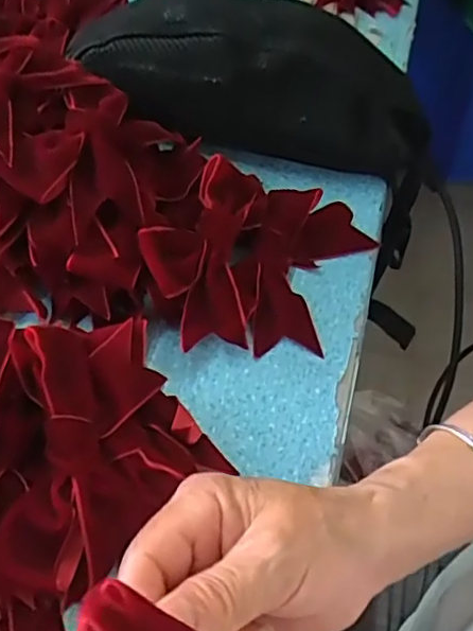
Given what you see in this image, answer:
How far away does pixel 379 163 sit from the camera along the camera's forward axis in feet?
1.503

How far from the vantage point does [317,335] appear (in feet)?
1.255

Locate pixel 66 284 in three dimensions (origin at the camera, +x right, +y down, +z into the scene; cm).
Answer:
(-9.8, -1.8, 35.6)

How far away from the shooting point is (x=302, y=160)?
18.39 inches

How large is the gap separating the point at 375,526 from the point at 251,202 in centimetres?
21.5

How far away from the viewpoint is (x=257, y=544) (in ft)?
0.762

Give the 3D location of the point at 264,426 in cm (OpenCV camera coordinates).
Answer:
(1.5, 6.1, 34.5)

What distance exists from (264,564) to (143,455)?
100 millimetres

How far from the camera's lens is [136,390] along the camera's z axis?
318mm

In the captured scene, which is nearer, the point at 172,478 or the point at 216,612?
the point at 216,612

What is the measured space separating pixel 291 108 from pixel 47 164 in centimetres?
18.0

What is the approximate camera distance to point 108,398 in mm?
316

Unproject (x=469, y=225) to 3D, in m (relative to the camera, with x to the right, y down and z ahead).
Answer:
(0.513, -0.199, 1.380)

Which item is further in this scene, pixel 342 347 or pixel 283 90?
pixel 283 90

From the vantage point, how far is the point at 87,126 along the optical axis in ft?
1.174

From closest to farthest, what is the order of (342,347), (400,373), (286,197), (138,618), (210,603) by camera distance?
(138,618), (210,603), (342,347), (286,197), (400,373)

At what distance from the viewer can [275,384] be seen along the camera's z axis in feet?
1.182

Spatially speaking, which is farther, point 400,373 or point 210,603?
point 400,373

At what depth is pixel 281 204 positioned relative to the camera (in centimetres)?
42.0

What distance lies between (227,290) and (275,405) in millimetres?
73

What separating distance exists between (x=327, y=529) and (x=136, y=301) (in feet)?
0.573

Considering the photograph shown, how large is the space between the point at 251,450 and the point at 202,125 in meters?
0.253

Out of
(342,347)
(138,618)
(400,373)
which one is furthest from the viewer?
(400,373)
